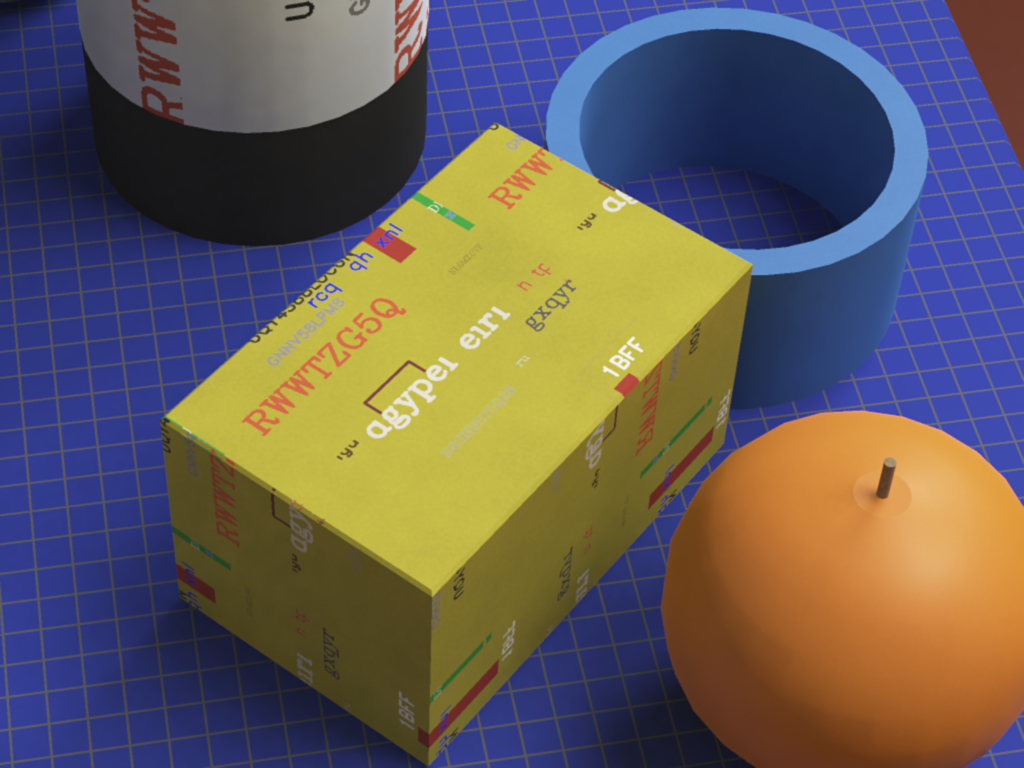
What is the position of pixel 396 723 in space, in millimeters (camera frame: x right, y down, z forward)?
(-25, 72, 525)

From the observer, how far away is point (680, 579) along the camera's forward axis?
1.650 feet

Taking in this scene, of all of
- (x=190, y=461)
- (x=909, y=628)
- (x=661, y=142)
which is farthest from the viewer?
(x=661, y=142)

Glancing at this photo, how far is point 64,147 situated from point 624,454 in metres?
0.198

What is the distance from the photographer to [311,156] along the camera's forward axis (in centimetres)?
60.7

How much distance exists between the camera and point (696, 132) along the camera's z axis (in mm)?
642

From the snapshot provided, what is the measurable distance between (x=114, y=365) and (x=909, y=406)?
0.194 metres

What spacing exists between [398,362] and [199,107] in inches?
4.27

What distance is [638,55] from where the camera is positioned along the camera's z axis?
2.009ft

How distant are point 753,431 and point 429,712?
0.124m

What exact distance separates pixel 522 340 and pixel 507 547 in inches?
1.89

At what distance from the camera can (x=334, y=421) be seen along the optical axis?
19.98 inches

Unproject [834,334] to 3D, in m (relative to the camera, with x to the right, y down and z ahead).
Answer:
(0.077, -0.012, 0.587)

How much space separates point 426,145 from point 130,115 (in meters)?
0.085

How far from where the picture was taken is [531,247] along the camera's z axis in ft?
1.777

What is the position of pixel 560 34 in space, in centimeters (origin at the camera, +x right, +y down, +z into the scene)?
(1.3, -9.7, 68.3)

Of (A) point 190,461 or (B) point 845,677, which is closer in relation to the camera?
(B) point 845,677

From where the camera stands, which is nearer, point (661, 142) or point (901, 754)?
point (901, 754)

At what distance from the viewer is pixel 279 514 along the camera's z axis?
500 mm

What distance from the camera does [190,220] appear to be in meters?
0.623

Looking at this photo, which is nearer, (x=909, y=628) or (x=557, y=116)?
(x=909, y=628)

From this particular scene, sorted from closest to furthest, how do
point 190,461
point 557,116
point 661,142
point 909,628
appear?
point 909,628
point 190,461
point 557,116
point 661,142

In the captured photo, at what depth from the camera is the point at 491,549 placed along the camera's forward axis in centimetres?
49.5
